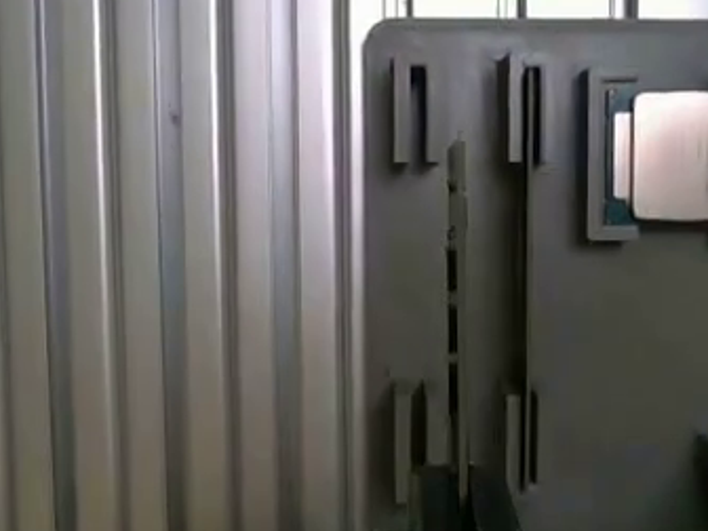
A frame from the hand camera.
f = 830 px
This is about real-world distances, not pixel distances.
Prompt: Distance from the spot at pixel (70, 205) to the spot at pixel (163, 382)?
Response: around 69 millimeters

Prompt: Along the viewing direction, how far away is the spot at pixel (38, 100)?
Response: around 289 millimeters

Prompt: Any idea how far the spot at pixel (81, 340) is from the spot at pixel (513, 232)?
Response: around 154 millimeters

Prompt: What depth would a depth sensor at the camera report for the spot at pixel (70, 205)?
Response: around 290 millimeters

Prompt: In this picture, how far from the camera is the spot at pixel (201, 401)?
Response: around 294 millimeters

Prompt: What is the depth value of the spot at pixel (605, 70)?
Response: around 266 millimeters

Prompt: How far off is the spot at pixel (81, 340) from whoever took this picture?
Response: around 293 millimeters

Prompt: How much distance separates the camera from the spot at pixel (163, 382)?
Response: around 293 millimeters

